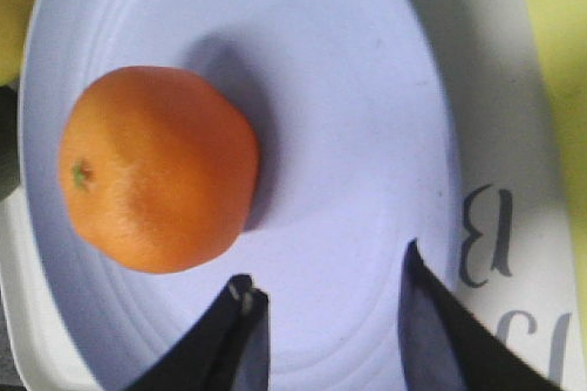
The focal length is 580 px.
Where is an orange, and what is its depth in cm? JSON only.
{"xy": [159, 157], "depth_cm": 17.4}
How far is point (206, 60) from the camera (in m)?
0.236
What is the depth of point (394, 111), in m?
0.186
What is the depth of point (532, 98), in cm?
16.0
